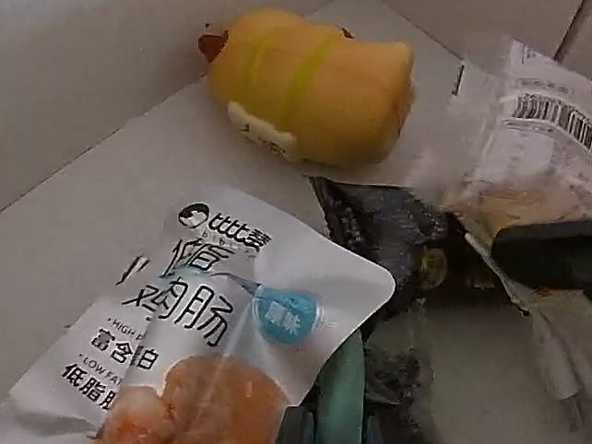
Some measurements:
Q1. Pushing the white sausage pouch @ [200, 346] in a straight line until it touches the yellow plush chick @ [311, 84]: which way does the white sausage pouch @ [200, 346] travel in the camera's view, right or left?
A1. right

Q2. Counting pixel rows from the top of the image, which of the dark wrapper @ [394, 236] or the white sausage pouch @ [200, 346] has the lower row index?
A2. the dark wrapper

Q3. If I tell you to grab whichever is farther left in the image, which do you take, the yellow plush chick @ [311, 84] or the white sausage pouch @ [200, 346]?
A3. the white sausage pouch

Q4. Taking the top-left corner as the origin, which would have the maximum y pixel coordinate, the dark wrapper @ [394, 236] or the white sausage pouch @ [200, 346]?
A4. the white sausage pouch

